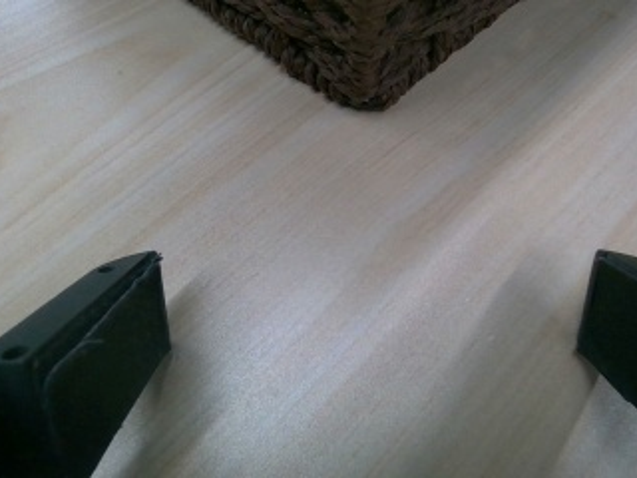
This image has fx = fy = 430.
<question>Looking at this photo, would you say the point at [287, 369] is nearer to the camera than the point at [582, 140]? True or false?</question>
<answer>true</answer>
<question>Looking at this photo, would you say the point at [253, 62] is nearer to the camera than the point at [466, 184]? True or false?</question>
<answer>false</answer>
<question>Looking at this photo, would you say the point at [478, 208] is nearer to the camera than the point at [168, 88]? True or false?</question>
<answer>true</answer>
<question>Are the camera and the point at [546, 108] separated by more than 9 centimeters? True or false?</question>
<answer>true</answer>
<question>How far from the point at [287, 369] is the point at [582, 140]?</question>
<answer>Estimated: 10.7 centimeters.</answer>
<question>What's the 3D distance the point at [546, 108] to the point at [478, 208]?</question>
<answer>Roughly 4.4 centimeters.</answer>
